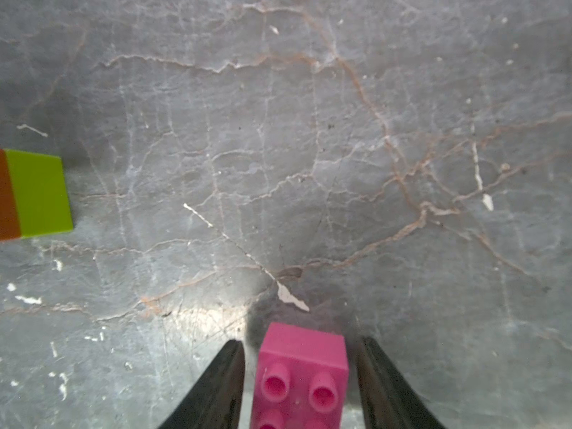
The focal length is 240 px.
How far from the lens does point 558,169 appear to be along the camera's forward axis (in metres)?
0.08

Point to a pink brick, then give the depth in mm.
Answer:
[302, 371], 83 mm

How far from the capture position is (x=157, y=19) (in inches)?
4.05

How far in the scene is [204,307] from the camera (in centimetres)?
10.8

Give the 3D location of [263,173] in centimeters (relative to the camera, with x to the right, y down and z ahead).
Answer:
(-0.9, -1.6, 10.0)

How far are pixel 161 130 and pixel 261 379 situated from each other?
0.328 ft

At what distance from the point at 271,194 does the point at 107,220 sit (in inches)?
2.97

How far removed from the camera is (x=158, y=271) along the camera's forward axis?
110 mm

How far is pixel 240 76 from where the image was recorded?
0.325 feet

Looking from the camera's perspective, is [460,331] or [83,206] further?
[83,206]

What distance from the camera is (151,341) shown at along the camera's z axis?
0.11 m

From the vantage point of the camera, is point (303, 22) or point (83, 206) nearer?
point (303, 22)

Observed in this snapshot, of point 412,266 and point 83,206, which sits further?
point 83,206

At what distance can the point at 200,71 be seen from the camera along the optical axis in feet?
0.33

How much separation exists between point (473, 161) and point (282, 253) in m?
0.08

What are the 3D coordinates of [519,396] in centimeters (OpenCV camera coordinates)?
(9.3, 6.7, 9.0)

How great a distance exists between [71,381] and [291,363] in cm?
11.3

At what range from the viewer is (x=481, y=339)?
9.1 cm
